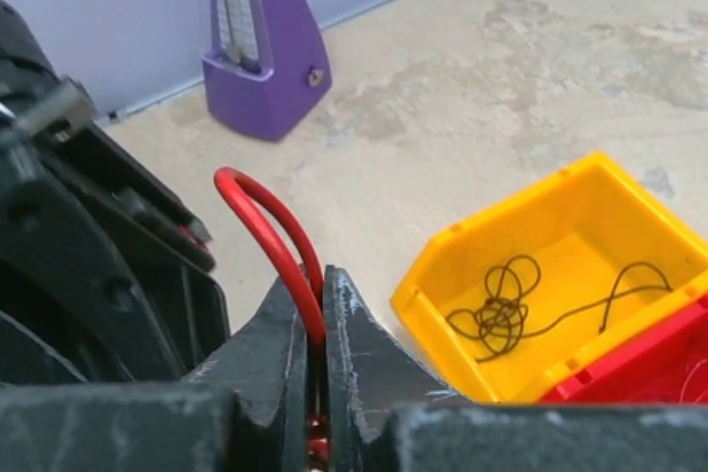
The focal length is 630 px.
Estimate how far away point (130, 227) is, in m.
0.17
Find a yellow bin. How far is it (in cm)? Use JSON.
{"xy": [585, 228], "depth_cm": 48.7}
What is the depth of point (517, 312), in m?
0.46
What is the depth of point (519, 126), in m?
0.58
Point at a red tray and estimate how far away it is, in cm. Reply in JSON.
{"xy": [676, 363], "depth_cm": 40.3}
